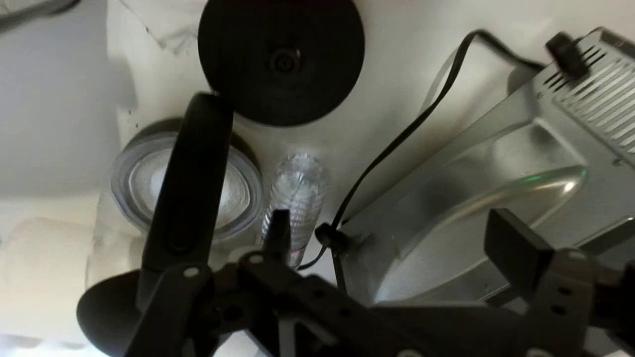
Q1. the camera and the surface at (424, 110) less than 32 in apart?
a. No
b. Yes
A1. b.

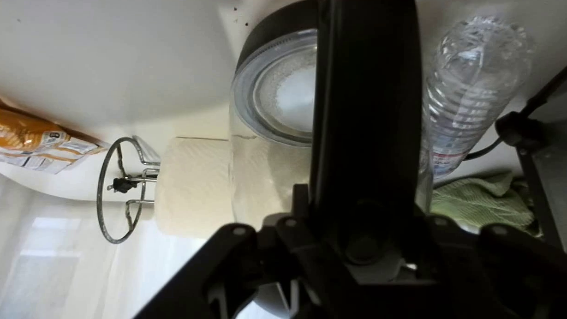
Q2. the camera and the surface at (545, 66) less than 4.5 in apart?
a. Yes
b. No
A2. b.

